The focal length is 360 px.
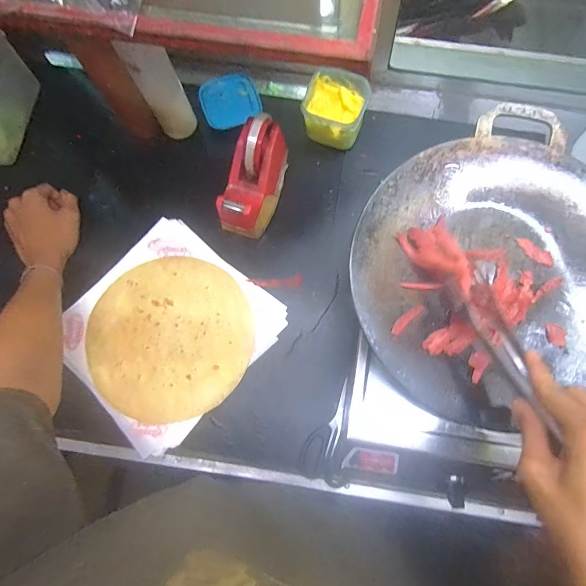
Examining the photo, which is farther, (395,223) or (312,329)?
(312,329)

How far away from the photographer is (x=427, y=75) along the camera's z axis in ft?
2.162

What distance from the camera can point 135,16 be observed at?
35.4 cm

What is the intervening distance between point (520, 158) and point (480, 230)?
10.2 cm

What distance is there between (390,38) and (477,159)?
301 millimetres

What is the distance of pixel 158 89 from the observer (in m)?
0.591

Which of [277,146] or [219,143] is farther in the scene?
[219,143]

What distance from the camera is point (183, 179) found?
702 millimetres

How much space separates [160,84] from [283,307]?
0.395 metres

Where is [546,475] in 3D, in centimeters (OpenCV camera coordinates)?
(18.6, 13.4, 24.4)

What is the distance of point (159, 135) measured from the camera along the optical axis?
0.635 m

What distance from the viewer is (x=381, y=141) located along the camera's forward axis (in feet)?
2.074

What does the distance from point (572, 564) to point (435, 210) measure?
13.68 inches

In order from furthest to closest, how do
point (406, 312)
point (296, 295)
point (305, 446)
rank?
point (296, 295) > point (305, 446) > point (406, 312)

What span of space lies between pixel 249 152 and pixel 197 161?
8.53 inches

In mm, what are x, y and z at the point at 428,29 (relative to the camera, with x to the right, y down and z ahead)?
(466, -894, 1225)

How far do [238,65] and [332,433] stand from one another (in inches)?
24.70

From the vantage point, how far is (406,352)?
37.6 cm

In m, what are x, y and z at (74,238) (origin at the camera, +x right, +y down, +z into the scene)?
(-0.352, -0.087, 0.616)

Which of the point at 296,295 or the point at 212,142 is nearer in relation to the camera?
the point at 296,295

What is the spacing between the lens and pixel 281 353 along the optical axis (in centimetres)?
54.2

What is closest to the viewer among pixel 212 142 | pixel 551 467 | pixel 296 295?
pixel 551 467

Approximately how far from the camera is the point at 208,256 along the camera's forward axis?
53.6 cm
